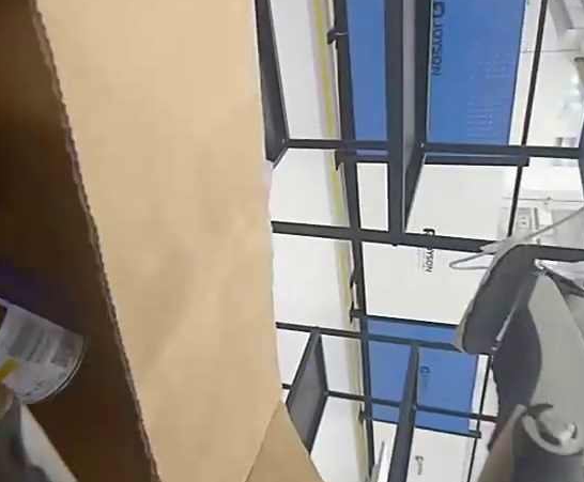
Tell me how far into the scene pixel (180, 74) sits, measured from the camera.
I'd estimate 0.15 m.
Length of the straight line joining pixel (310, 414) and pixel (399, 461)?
Around 0.34 m, point to point.
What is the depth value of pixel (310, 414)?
Approximately 1.75 m.
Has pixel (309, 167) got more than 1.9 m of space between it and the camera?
Yes
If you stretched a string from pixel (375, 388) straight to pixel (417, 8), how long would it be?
Around 3.37 m, point to point.
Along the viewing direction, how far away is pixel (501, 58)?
Roughly 2.73 m.
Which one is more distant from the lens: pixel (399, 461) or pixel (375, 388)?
That would be pixel (375, 388).
